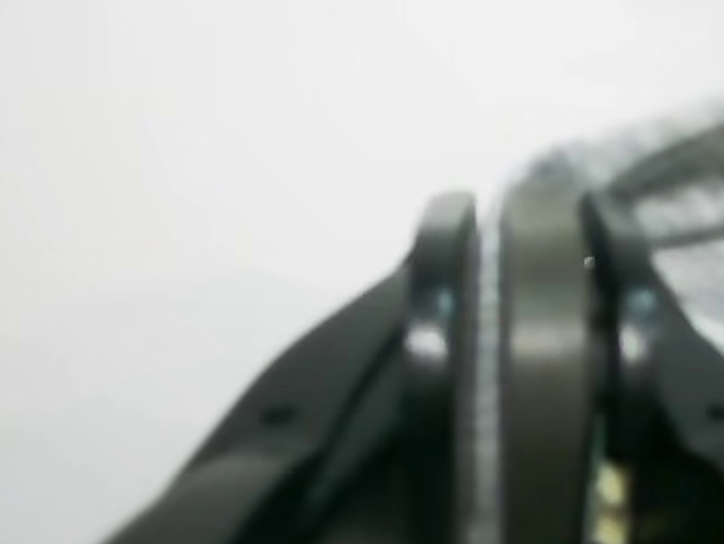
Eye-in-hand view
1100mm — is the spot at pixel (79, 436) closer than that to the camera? yes
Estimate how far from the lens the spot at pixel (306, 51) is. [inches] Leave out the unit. 21.5
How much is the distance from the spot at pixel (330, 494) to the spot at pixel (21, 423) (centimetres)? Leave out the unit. 62.3
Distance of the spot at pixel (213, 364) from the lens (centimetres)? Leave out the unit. 63.0
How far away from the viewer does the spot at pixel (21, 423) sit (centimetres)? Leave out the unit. 66.6
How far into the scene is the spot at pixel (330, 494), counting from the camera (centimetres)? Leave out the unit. 8.3
